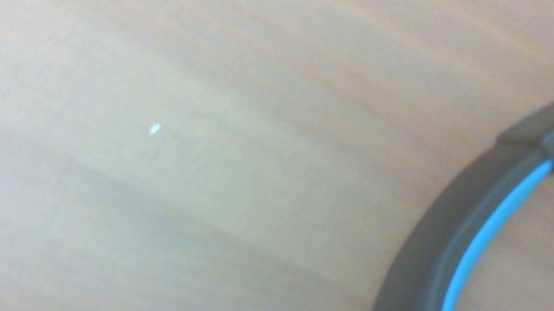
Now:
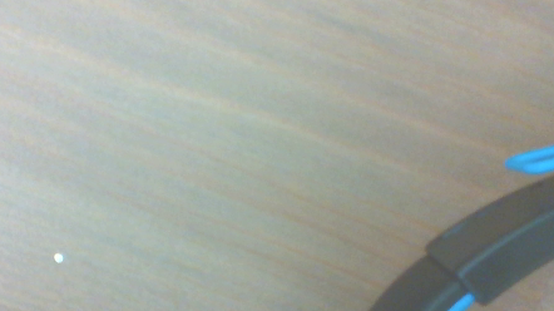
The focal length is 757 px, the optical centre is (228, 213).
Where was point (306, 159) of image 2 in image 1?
[390, 56]
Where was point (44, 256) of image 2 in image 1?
[140, 125]
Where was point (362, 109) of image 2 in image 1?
[445, 14]
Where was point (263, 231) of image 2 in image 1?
[344, 121]
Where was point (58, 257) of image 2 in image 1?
[153, 127]
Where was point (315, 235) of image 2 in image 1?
[391, 129]
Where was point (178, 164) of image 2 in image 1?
[272, 48]
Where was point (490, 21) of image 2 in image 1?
out of view
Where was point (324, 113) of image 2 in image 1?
[410, 13]
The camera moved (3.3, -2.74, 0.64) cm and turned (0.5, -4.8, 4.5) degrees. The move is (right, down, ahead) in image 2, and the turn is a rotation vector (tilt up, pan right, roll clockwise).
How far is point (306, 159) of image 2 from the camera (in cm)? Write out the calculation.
Match in image 1: (390, 56)
Lens distortion: small
Corrected for the turn = (390, 56) rotated by (-0.5, 4.8, -4.5) degrees = (444, 45)
Shift in x = 444 - 306 = 138 px
Pixels from centre = 444 - 228 = 216 px
Depth = (focal length × move right - pixels from centre × move ahead) / shift = (757 × 3.3 - 216 × 0.64) / 138 = (2498.1 - 138.24) / 138 = 2359.86 / 138 = 17.1 cm
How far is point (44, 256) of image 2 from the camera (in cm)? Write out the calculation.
Match in image 1: (140, 125)
Lens distortion: small
Corrected for the turn = (140, 125) rotated by (-0.5, 4.8, -4.5) degrees = (197, 137)
Shift in x = 197 - 44 = 153 px
Pixels from centre = 197 - 228 = -31 px
Depth = (focal length × move right - pixels from centre × move ahead) / shift = (757 × 3.3 - (-31) × 0.64) / 153 = (2498.1 - (-19.84)) / 153 = 2517.94 / 153 = 16.5 cm
